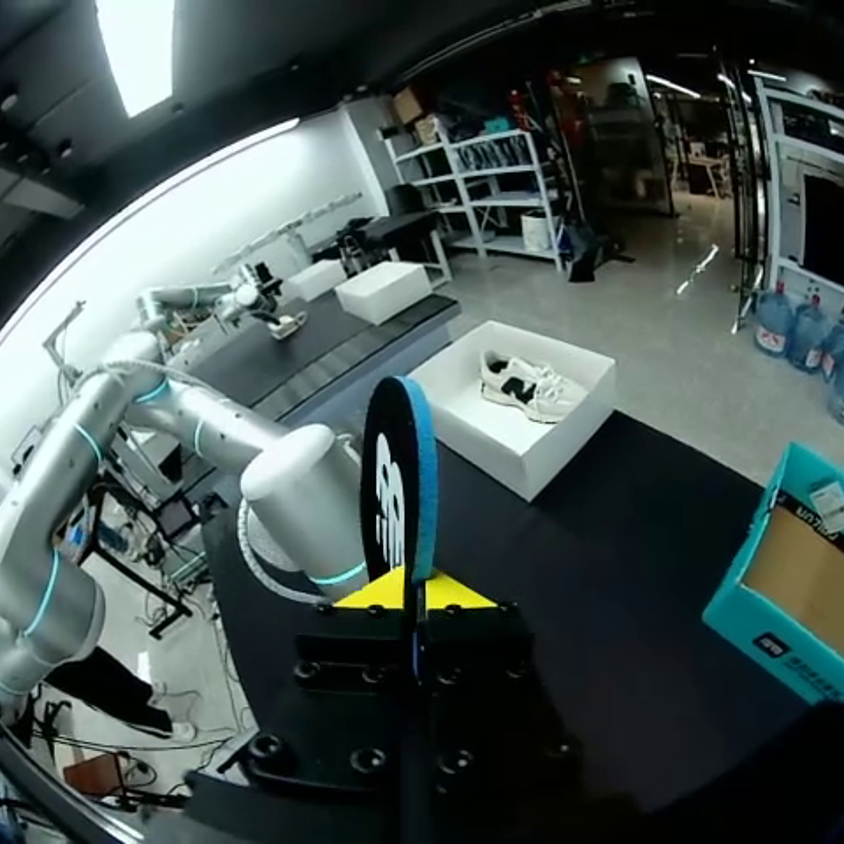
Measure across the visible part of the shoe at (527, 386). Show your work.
Physical size ≈ 10.5 cm
Edge pixels: (519, 407), (537, 365)
Size in the image = √((537 - 519)² + (407 - 365)²) = 46 px
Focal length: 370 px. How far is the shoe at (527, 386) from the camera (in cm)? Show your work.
Depth = focal length × physical size / size in the image = 370 × 10.5 / 46 = 84.5 cm
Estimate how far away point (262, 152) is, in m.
3.23
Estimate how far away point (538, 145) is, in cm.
232.9
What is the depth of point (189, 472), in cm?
121.3
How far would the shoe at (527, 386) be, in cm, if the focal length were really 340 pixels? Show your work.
Depth = focal length × physical size / size in the image = 340 × 10.5 / 46 = 77.6 cm
